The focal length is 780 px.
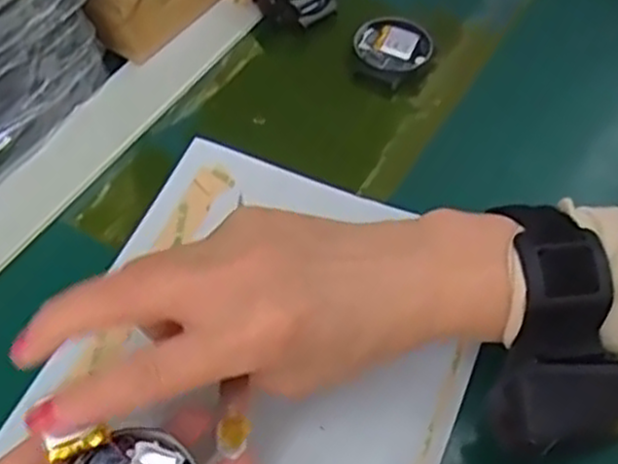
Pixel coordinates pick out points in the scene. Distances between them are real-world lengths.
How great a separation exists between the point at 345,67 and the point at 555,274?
20.3cm

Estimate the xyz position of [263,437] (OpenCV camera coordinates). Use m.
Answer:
(-0.018, 0.082, 0.310)

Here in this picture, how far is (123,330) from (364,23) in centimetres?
26.4

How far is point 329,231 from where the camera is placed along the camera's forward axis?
0.955 ft

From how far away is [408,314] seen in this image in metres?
0.281

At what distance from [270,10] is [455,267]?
233mm

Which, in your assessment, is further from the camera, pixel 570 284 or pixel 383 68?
pixel 383 68

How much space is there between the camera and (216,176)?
0.396 m

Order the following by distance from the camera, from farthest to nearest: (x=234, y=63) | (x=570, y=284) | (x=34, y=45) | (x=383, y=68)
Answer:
(x=234, y=63) > (x=383, y=68) > (x=34, y=45) > (x=570, y=284)

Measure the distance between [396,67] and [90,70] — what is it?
0.546 ft

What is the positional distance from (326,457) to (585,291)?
0.410 ft

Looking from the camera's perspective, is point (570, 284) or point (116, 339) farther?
point (570, 284)

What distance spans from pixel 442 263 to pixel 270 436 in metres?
0.098

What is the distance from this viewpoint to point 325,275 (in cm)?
27.4

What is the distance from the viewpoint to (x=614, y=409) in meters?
0.301

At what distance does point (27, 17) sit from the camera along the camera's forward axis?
38.3cm

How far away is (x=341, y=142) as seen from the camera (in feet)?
1.476

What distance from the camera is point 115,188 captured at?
48.8cm

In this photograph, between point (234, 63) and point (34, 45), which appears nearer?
point (34, 45)

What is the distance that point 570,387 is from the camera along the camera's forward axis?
0.955 ft

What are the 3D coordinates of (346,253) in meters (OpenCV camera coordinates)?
(0.014, 0.008, 0.285)

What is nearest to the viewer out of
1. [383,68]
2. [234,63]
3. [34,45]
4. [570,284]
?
[570,284]

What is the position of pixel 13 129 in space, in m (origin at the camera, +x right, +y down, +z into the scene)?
(-0.146, -0.050, 0.398)
